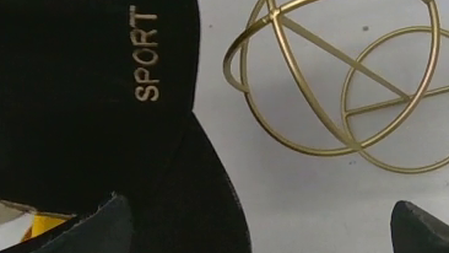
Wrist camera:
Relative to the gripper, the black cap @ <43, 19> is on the left.
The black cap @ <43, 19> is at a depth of twenty-one centimetres.
